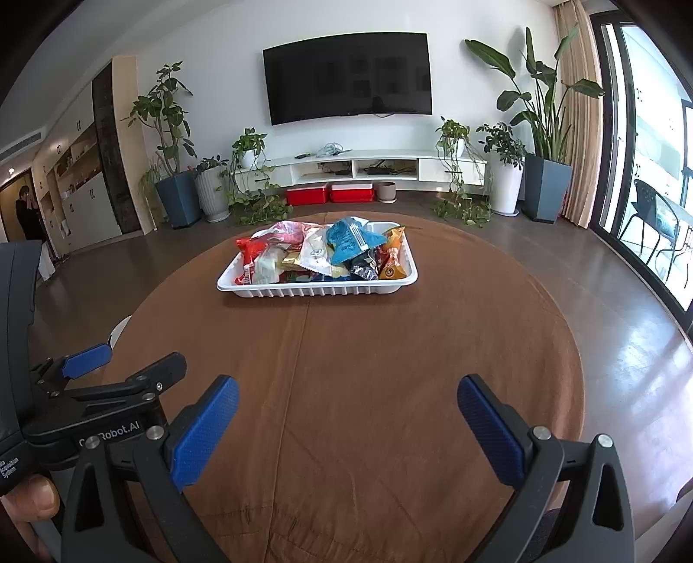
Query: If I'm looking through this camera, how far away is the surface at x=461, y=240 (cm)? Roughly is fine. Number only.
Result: 46
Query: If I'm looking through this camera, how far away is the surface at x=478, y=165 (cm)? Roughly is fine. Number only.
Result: 158
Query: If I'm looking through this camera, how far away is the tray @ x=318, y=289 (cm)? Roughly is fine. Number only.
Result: 34
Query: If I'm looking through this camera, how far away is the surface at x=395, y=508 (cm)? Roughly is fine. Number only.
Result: 14
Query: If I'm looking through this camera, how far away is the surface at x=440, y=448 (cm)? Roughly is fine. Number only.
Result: 18
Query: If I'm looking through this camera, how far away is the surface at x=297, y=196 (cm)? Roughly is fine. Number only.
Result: 204
